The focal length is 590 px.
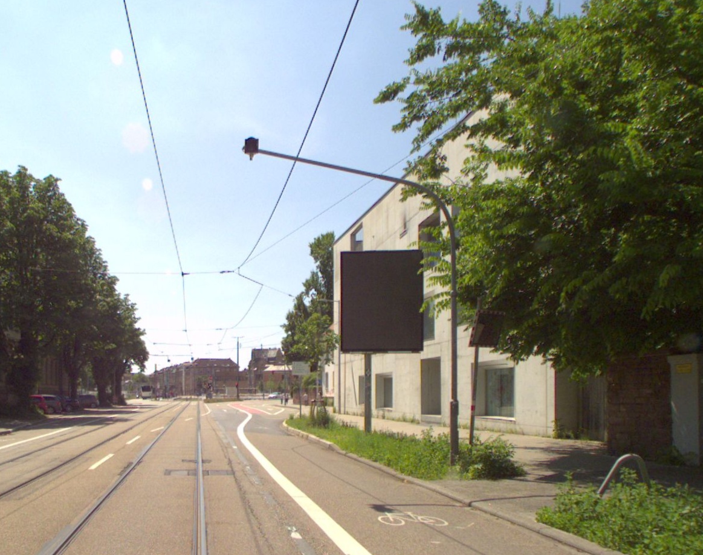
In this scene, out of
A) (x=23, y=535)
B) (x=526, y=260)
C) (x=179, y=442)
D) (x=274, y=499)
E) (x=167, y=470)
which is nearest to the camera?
(x=23, y=535)

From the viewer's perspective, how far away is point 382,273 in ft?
62.6

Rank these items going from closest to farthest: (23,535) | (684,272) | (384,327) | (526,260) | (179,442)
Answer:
(23,535) < (684,272) < (526,260) < (179,442) < (384,327)

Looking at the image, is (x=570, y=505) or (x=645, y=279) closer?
(x=570, y=505)

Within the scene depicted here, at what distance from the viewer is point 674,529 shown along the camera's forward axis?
6220 millimetres

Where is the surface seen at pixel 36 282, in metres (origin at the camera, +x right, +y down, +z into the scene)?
(-19.79, -0.09, 34.08)

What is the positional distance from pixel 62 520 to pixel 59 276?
96.0 feet

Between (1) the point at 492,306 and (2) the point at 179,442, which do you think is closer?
(1) the point at 492,306

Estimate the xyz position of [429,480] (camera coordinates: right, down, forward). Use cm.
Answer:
(133, 361, 1083)

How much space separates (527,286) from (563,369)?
3243 millimetres

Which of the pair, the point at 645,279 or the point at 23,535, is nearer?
the point at 23,535

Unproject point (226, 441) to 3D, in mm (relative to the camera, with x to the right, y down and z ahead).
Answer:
(-3946, 5061, 17881)

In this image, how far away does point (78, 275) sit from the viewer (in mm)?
32498

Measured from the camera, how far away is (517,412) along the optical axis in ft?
69.6

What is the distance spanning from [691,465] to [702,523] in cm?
597

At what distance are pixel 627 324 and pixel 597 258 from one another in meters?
2.30

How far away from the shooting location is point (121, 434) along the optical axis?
20385 millimetres

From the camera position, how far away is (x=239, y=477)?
33.9 feet

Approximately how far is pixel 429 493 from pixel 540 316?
17.3 feet

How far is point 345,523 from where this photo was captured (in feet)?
22.6

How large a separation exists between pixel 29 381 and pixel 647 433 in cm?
3216

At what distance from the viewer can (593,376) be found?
19.0m

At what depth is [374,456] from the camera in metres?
14.0
